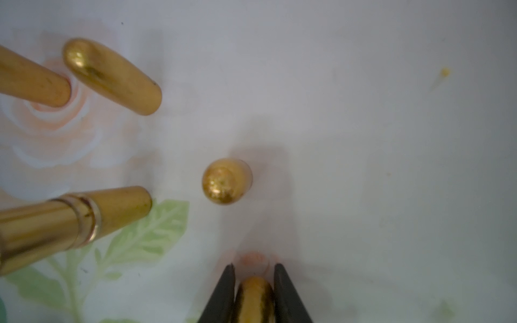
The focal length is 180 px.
Question: What is the current distance between the fingertips and the gold lipstick cap at (x=255, y=299)? Answer in a sentence.
Answer: The Euclidean distance from the gripper fingertips to the gold lipstick cap at (x=255, y=299) is 17 millimetres.

